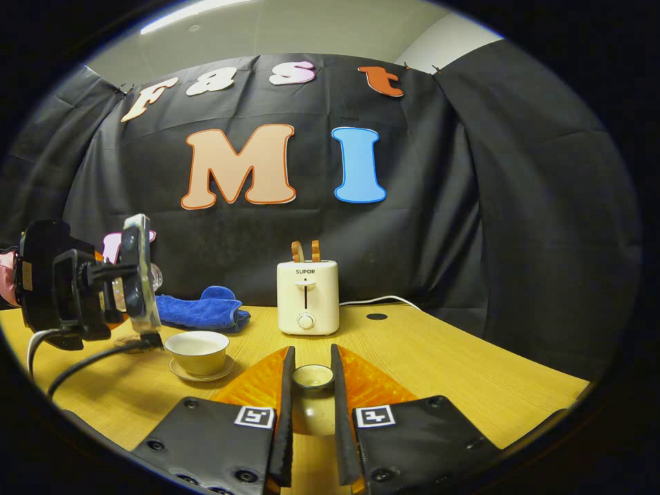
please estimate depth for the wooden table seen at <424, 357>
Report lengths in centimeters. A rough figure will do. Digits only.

29

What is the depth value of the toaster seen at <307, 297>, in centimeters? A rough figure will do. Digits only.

42

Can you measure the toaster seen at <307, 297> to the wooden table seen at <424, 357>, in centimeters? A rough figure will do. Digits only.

25

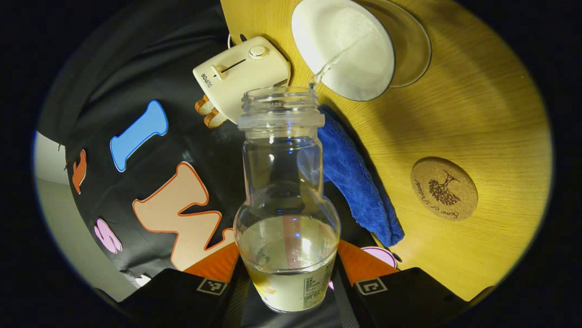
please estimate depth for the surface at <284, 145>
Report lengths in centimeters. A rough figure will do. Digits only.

8

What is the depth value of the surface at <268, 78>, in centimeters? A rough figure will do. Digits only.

27

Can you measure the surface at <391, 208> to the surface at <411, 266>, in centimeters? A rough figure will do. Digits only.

32

